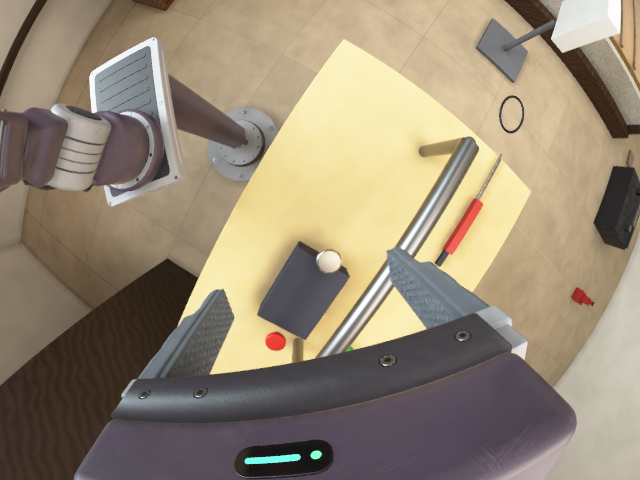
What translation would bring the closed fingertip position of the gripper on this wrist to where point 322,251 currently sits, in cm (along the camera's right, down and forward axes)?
(1.2, -1.2, 28.5)

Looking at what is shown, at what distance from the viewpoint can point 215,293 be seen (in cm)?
17.2

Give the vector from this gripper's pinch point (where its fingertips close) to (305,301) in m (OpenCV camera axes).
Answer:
(-0.019, 0.084, 0.331)

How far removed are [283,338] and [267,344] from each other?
0.112 ft

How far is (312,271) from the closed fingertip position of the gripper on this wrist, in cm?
31.9

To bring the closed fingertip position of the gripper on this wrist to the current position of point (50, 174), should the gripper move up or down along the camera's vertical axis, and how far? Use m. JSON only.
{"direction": "up", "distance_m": 0.096}

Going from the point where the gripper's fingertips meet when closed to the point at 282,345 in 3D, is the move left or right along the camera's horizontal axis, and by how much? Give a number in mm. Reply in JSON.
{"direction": "left", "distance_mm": 63}

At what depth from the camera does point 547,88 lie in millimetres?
1253

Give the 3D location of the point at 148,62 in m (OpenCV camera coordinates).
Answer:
(-0.272, -0.282, 0.324)

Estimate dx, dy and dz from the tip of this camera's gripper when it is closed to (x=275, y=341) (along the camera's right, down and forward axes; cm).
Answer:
(-7.6, 16.0, 31.7)

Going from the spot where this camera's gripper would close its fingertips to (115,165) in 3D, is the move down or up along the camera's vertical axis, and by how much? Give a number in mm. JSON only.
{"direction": "up", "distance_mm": 128}

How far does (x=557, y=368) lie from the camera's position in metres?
1.820

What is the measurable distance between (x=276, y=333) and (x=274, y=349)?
1.37 inches

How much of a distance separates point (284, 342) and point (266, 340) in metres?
0.034

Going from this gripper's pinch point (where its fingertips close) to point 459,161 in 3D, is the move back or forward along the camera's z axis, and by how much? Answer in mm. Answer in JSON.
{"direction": "forward", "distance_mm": 153}

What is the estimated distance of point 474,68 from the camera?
122.9 centimetres

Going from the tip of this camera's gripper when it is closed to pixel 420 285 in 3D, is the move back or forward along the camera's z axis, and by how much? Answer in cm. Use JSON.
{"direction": "back", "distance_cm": 6.1}

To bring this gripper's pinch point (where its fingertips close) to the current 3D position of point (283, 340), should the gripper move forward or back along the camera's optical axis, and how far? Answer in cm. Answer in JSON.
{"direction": "forward", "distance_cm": 31.7}

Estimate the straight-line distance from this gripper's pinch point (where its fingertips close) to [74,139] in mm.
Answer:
283

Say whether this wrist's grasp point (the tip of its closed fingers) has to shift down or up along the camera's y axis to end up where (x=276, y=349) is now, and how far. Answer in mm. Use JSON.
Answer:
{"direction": "down", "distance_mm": 179}
